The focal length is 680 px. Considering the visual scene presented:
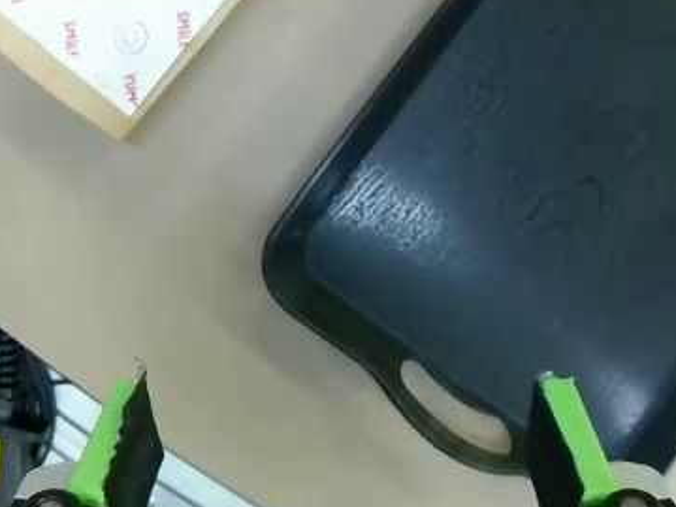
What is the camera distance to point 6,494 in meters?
0.474

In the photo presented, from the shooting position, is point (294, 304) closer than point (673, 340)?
Yes

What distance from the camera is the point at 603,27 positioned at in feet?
1.182

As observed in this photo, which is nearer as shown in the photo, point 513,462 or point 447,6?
point 447,6

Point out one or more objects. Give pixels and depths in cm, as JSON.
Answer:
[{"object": "dark tray", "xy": [592, 155], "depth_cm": 37.1}]

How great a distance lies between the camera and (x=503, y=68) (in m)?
0.356

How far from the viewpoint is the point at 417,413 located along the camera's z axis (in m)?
0.349

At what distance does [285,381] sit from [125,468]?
26.5 cm

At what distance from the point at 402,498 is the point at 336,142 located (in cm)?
21.6

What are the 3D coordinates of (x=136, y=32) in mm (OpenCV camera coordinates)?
(-106, -115, 336)

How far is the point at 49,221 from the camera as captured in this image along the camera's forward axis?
346 millimetres

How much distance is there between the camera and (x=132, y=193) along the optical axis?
1.148ft

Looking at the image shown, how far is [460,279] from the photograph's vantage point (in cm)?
37.2

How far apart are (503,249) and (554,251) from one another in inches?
1.25

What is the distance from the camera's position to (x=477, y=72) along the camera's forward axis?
355 millimetres

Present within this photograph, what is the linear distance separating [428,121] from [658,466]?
26.1 cm

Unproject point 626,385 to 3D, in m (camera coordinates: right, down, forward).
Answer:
(0.180, 0.085, 0.398)
